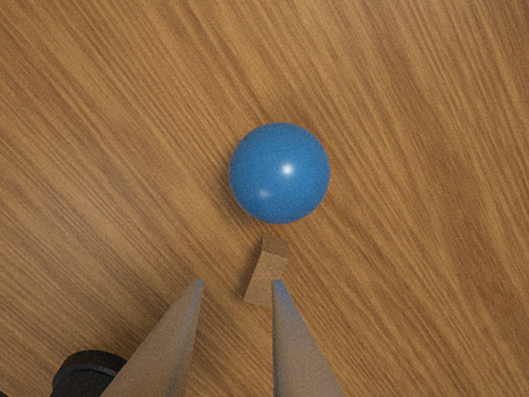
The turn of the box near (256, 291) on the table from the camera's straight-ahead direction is 14 deg.
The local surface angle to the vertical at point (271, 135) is 24 deg.
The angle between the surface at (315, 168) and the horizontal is 48 deg.
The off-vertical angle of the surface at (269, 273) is 90 deg.
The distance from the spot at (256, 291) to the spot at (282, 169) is 12.2 centimetres.
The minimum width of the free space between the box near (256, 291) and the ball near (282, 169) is 3.2 centimetres.
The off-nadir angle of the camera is 25 deg.
